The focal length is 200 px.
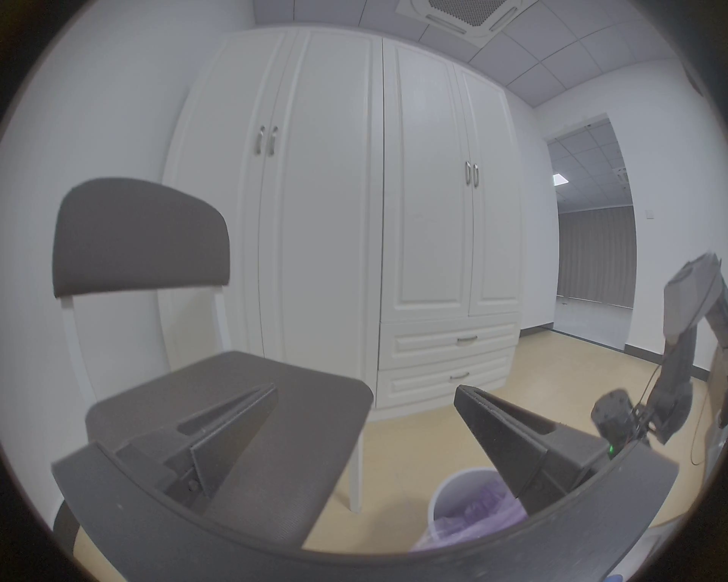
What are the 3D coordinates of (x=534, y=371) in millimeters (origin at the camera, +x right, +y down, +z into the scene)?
(1158, 544, 1015)

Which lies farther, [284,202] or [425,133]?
[425,133]

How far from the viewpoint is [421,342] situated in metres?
0.725

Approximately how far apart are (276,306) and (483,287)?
816mm

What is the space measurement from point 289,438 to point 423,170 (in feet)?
2.717

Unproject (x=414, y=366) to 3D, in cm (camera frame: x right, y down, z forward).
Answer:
(20.3, 29.5, 73.6)

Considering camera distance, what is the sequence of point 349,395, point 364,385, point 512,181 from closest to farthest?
point 349,395
point 364,385
point 512,181

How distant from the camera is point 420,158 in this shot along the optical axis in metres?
0.634

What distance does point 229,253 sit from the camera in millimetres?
421

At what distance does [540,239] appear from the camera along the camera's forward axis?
1.580 m

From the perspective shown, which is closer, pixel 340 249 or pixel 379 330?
pixel 340 249

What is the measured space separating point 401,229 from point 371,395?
53.4 cm

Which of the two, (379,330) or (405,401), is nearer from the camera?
(379,330)

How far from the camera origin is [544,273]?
1649mm

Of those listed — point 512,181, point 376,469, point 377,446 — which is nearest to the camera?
point 376,469

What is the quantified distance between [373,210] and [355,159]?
7.45 inches

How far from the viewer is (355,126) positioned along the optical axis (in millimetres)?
564

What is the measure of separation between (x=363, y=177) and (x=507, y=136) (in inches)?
35.24

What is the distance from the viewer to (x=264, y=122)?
49.2cm

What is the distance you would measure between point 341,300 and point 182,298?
54.9 centimetres

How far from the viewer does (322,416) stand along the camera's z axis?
0.753 feet

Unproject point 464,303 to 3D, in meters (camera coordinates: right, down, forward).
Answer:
(0.416, 0.048, 0.757)

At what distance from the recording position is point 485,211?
0.729 meters
